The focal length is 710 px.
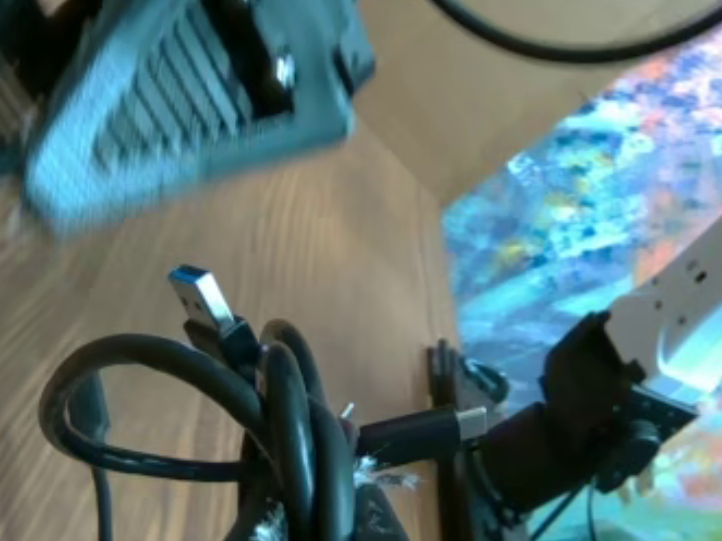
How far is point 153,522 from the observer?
0.296 metres

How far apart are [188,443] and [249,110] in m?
0.218

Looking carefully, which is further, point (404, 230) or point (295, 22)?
point (404, 230)

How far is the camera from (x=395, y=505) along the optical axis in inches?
17.60

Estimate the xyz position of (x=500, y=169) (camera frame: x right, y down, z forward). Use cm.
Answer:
(19.1, -14.0, 98.2)

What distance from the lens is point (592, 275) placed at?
1.088 m

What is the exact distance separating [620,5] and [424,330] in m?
0.502

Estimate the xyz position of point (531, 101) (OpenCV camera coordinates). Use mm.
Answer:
(221, -221, 931)

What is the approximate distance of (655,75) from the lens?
939mm

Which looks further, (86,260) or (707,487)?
(707,487)

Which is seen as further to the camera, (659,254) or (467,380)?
(659,254)

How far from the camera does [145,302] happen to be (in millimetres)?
376

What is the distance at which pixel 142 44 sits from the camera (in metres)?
0.143

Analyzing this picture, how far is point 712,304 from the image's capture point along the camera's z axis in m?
0.395

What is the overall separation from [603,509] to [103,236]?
1.220 meters

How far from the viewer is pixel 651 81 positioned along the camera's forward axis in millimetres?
942

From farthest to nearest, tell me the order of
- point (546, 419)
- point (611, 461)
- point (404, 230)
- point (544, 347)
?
point (544, 347)
point (404, 230)
point (546, 419)
point (611, 461)

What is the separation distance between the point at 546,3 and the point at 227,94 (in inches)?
31.37

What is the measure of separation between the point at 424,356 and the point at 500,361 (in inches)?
22.46

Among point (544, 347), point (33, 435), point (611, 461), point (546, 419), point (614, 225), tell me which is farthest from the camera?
point (544, 347)

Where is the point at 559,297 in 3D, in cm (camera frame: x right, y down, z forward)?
(30.6, 4.2, 110.8)

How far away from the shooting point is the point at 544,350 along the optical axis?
3.803ft

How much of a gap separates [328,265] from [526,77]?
47.2 cm
